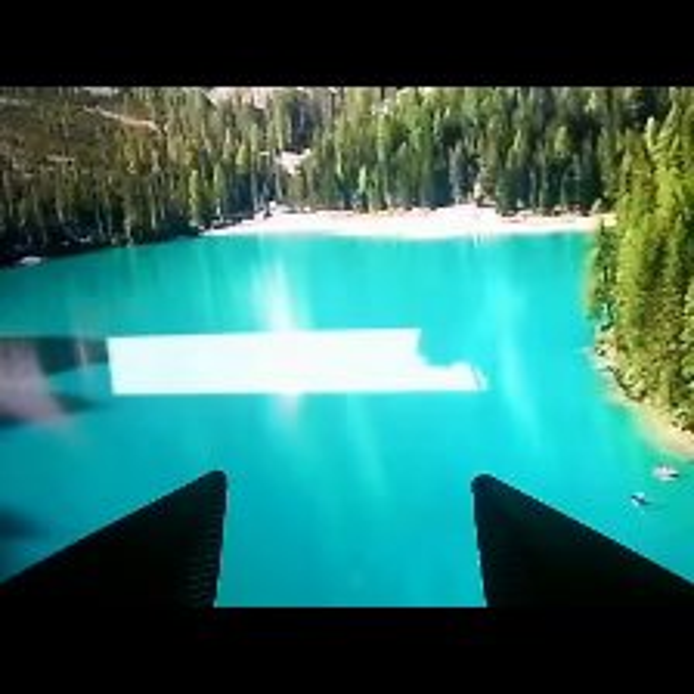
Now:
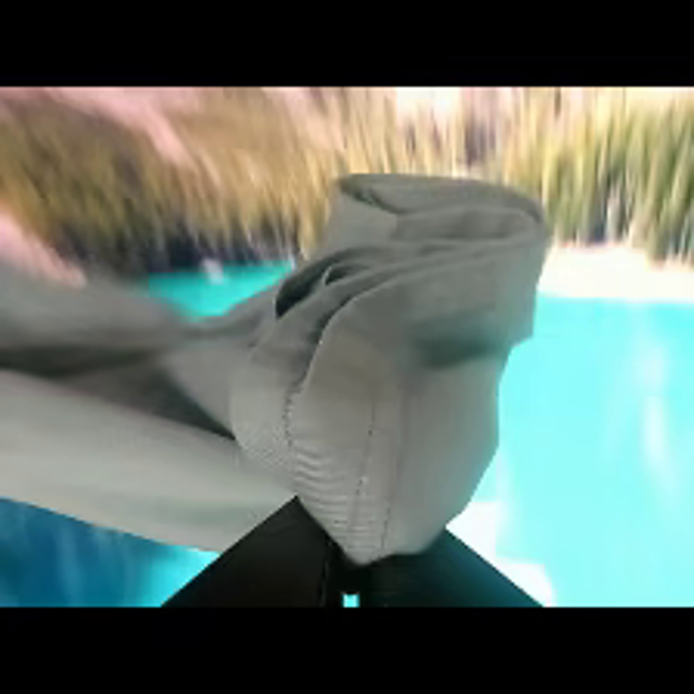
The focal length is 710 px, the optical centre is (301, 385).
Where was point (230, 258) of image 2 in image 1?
[54, 239]
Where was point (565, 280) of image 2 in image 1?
[410, 227]
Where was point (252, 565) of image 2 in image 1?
on the gripper
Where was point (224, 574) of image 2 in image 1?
on the gripper
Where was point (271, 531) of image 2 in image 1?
on the gripper
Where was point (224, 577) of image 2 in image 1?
on the gripper
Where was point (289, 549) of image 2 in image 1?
on the gripper
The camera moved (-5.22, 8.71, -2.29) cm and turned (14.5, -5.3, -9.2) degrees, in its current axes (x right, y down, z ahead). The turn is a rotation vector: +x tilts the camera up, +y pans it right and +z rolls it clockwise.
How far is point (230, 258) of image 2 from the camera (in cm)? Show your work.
Same point in image 1: (54, 239)
Lens distortion: small
With the camera's turn undone = (54, 239) rotated by (-14.5, 5.3, 9.2) degrees = (142, 391)
Disparity in y = 391 - 258 = 133 px
Pixels from centre = 391 - 385 = 6 px
Depth = (focal length * move down - pixels from centre * move ahead) / disparity = (710 * 8.71 - 6 * (-2.29)) / 133 = (6184.1 - (-13.74)) / 133 = 6197.84 / 133 = 46.6 cm
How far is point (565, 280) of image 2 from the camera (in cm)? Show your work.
Same point in image 1: (410, 227)
Lens distortion: small
With the camera's turn undone = (410, 227) rotated by (-14.5, 5.3, 9.2) degrees = (485, 432)
Disparity in y = 432 - 280 = 152 px
Pixels from centre = 432 - 385 = 47 px
Depth = (focal length * move down - pixels from centre * move ahead) / disparity = (710 * 8.71 - 47 * (-2.29)) / 152 = (6184.1 - (-107.63)) / 152 = 6291.73 / 152 = 41.4 cm
